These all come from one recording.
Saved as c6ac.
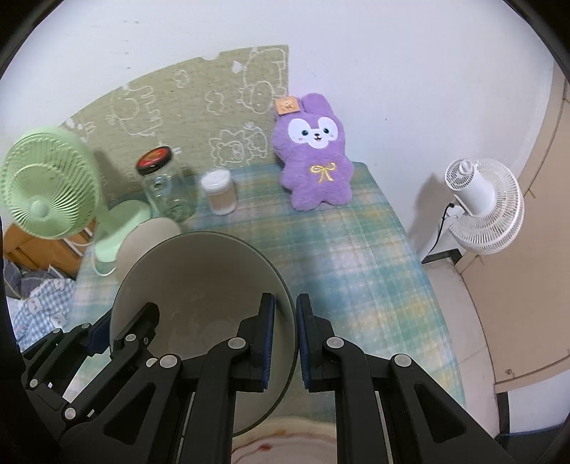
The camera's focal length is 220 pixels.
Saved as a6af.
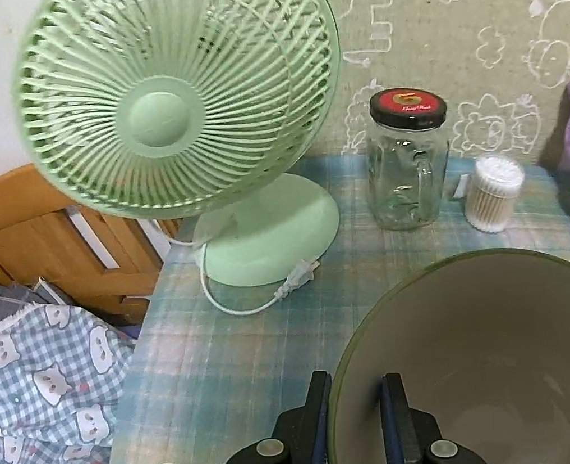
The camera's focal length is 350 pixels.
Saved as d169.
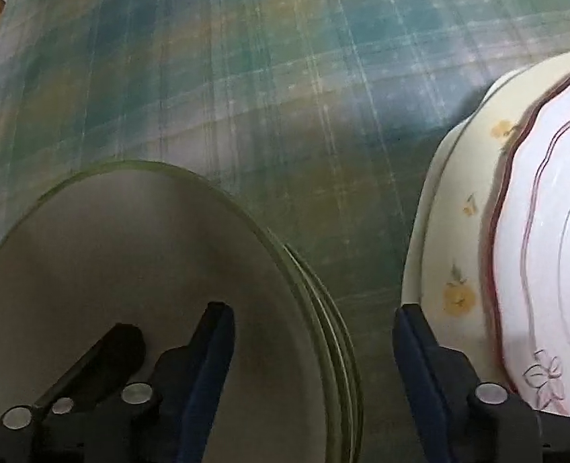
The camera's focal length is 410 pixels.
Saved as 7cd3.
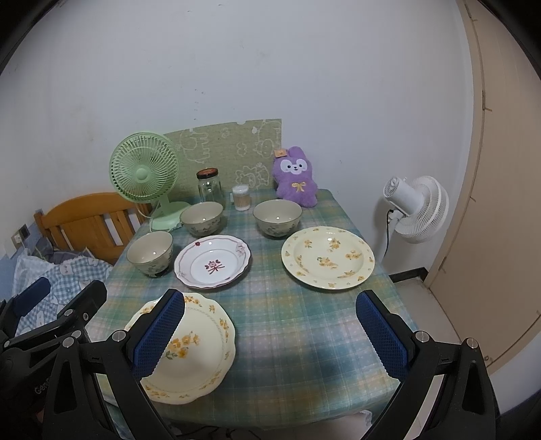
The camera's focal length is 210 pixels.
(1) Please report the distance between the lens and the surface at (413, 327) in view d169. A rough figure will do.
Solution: 10 cm
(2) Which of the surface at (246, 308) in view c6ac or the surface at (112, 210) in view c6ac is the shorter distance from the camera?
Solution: The surface at (246, 308) in view c6ac
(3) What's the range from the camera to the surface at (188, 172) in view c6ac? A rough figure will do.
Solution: 46 cm
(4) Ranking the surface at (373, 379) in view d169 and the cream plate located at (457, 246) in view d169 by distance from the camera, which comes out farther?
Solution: The surface at (373, 379) in view d169
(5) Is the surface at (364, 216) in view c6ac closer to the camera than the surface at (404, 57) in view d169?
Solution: No
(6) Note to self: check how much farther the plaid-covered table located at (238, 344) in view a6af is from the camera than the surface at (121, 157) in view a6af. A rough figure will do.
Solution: 11 cm
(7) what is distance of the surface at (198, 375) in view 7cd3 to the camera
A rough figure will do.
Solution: 25 cm
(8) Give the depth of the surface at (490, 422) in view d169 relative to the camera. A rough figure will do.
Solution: 7 cm
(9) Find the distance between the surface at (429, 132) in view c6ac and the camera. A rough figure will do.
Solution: 43 cm
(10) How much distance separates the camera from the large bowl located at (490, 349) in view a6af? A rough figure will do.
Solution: 12 cm
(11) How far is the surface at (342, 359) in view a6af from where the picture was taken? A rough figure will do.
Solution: 10 cm
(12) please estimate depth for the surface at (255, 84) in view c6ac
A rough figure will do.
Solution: 33 cm
